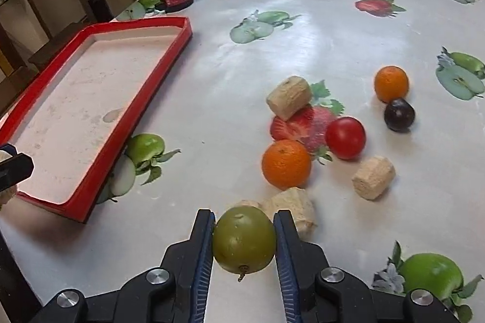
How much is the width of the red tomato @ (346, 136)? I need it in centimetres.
3.2 centimetres

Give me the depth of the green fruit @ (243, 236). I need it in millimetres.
Depth: 106 millimetres.

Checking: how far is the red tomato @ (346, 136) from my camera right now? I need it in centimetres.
Around 21.3 centimetres.

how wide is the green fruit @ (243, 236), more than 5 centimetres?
Nope.

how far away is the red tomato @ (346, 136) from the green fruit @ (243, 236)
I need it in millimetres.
roughly 138 millimetres

